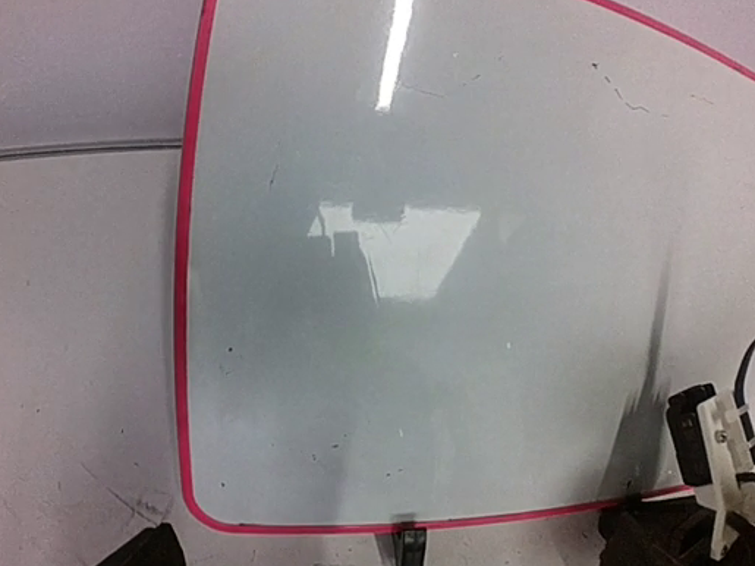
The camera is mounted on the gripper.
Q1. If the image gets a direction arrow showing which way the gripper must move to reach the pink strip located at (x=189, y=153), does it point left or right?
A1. left

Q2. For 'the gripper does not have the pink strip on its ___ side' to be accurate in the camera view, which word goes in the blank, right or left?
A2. right

